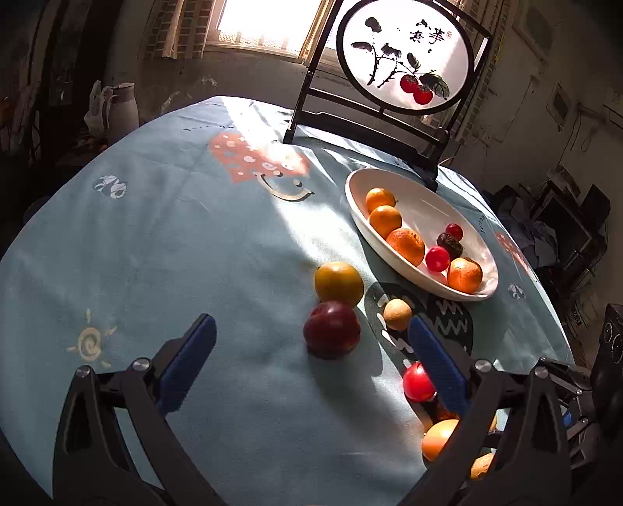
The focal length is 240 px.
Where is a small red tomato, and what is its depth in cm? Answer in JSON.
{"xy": [418, 387], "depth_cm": 13.8}
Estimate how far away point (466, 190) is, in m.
0.608
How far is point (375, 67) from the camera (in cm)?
38.5
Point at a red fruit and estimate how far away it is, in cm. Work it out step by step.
Pixel: (331, 329)
Endpoints: (304, 338), (358, 321)
Span in the image = √((358 - 304)² + (338 - 321)²) = 57 px
True span ≈ 3.7 cm
Distance from the camera = focal length · true span / span in the image = 240 · 3.7 / 57 = 15.6 cm
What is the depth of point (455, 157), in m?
1.067
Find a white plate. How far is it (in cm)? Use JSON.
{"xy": [425, 211], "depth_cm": 37.3}
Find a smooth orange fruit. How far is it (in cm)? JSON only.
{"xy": [405, 241], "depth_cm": 22.5}
